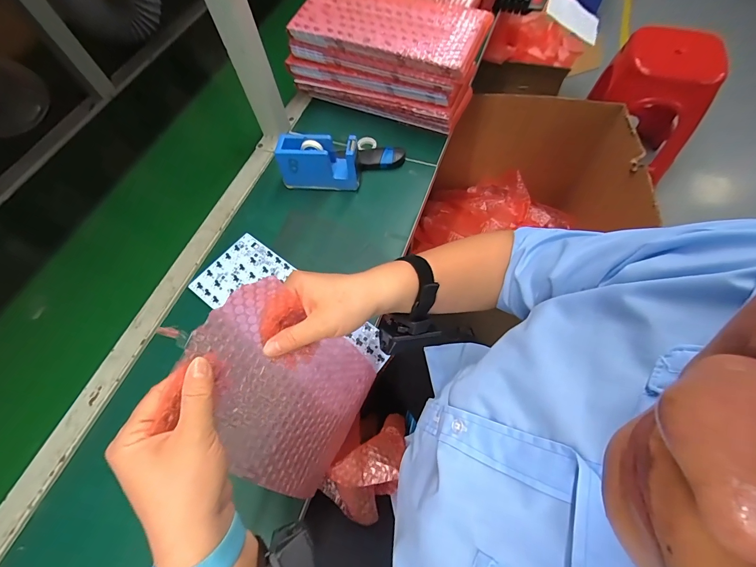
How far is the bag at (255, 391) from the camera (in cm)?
32.5
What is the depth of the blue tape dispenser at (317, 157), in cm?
57.4
